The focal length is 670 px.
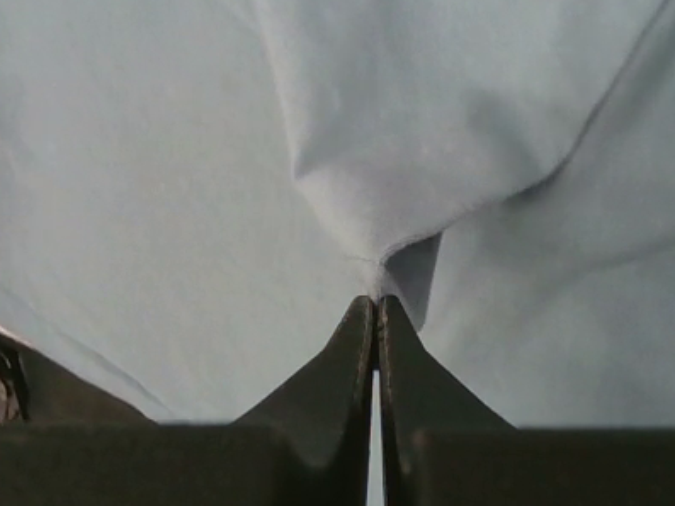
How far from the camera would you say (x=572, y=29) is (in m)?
0.188

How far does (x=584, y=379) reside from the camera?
0.732 ft

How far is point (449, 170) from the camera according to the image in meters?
0.219

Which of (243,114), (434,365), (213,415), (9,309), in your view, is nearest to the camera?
(434,365)

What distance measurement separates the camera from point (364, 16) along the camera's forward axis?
222 mm

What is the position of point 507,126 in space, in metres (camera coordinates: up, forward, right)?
(0.040, 0.206, 0.054)

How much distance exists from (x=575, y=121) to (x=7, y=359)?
0.492m

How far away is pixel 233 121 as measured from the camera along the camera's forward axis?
0.292m

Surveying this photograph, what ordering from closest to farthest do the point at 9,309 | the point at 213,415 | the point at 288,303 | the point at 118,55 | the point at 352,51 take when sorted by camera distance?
the point at 352,51
the point at 288,303
the point at 118,55
the point at 213,415
the point at 9,309

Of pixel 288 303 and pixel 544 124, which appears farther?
pixel 288 303

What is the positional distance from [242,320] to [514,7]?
201 mm

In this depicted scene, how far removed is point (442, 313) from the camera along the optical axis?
25.3cm

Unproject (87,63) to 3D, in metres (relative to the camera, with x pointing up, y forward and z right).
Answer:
(0.098, 0.350, -0.129)

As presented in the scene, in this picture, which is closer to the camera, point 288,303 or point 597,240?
point 597,240

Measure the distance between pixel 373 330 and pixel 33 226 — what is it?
1.268 feet

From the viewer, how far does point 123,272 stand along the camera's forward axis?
0.392 meters

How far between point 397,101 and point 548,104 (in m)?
0.052

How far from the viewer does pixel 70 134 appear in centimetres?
38.1

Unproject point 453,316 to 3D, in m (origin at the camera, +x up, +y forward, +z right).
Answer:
(-0.024, 0.250, 0.044)

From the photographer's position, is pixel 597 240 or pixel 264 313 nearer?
pixel 597 240

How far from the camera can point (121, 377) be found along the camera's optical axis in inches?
17.04

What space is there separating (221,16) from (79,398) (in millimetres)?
317

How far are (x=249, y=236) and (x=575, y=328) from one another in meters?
0.154
